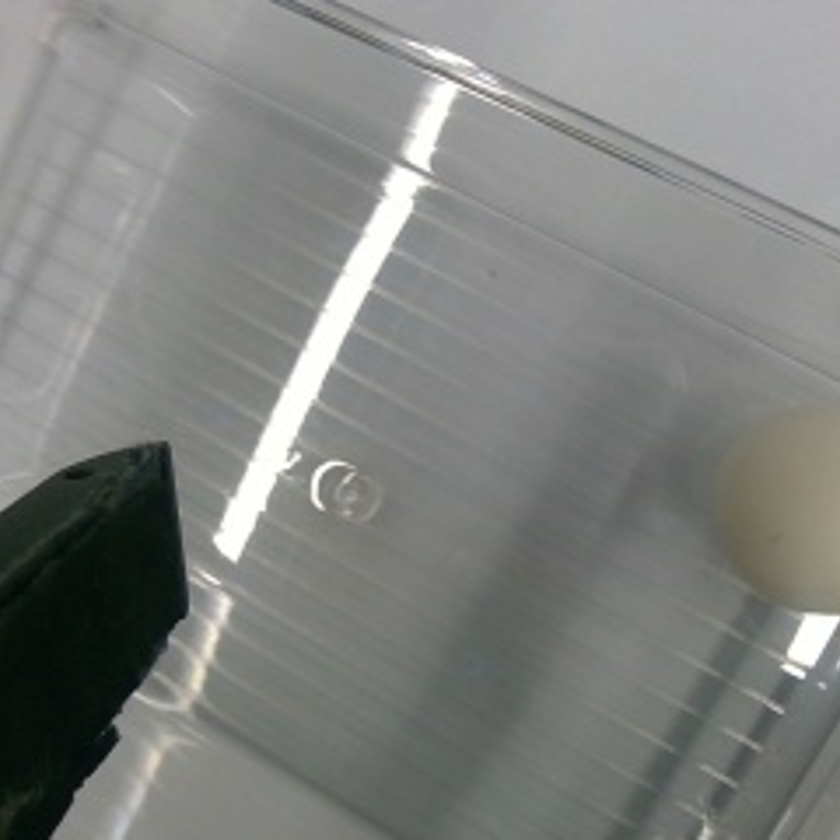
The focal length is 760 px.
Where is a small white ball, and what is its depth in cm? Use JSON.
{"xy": [817, 509], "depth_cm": 17.6}
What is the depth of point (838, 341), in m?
0.175
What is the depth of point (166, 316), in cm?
20.0
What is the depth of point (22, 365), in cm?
20.9
